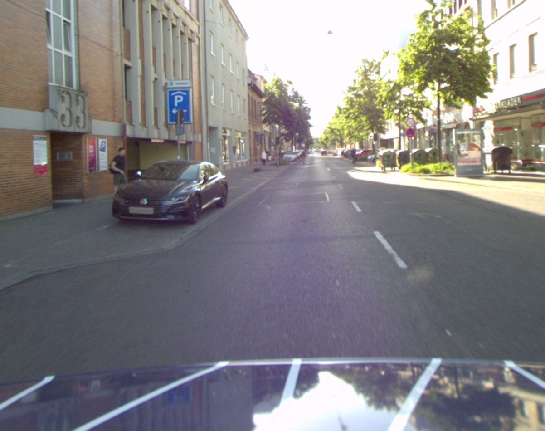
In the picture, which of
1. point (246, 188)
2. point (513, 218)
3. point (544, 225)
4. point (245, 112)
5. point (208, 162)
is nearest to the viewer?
point (544, 225)

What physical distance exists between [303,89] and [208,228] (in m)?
63.8

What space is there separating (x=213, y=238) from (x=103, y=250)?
2092mm

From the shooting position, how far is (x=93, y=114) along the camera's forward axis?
12.9 m

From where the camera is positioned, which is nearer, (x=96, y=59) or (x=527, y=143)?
(x=96, y=59)

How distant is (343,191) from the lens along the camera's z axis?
17214 millimetres

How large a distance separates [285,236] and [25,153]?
6608mm

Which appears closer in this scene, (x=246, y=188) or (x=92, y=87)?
(x=92, y=87)

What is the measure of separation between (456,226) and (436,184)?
1192cm

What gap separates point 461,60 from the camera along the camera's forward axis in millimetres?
21498

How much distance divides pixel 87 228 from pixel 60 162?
365cm

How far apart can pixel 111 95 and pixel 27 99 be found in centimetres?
417

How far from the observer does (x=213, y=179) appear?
11.7 meters

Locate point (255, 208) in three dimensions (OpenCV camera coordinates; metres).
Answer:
(-0.49, -0.26, 12.96)

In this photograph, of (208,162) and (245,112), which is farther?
(245,112)

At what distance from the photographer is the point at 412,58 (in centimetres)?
2134

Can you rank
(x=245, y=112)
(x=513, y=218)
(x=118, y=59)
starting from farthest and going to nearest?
1. (x=245, y=112)
2. (x=118, y=59)
3. (x=513, y=218)

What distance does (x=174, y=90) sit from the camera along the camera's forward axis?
1822 centimetres

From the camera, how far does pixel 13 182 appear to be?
975cm

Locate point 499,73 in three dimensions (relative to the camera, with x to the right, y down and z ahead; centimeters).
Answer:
(1507, -931, 2535)

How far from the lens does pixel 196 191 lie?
10120 mm

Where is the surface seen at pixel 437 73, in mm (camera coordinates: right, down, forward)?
(9166, -7788, 21344)

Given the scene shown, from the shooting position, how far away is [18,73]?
9644mm
